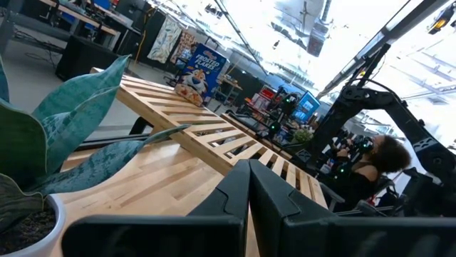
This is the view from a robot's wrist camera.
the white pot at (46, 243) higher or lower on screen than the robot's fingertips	lower
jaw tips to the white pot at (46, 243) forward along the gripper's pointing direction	4.4 cm
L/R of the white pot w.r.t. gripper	left
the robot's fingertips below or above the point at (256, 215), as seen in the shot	above
